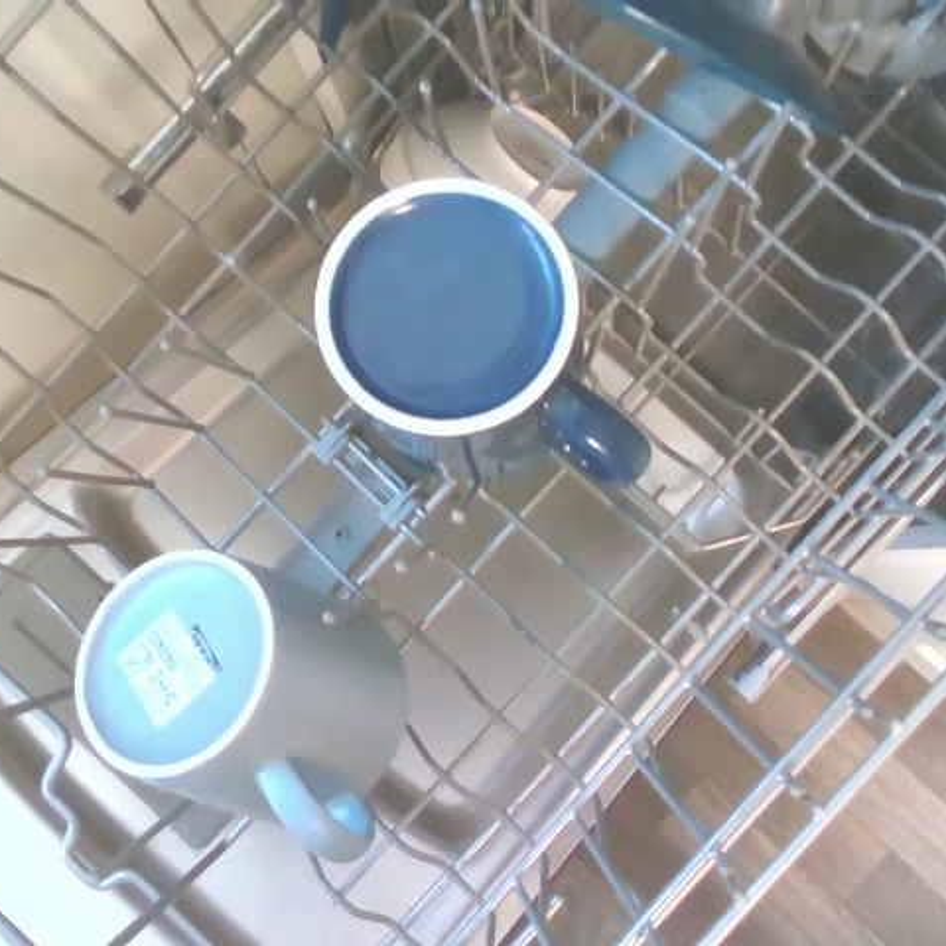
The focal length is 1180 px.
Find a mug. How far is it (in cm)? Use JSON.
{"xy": [227, 690], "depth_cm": 37.7}
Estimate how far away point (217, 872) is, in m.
0.694
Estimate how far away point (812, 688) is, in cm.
110.5
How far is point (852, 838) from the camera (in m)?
1.085
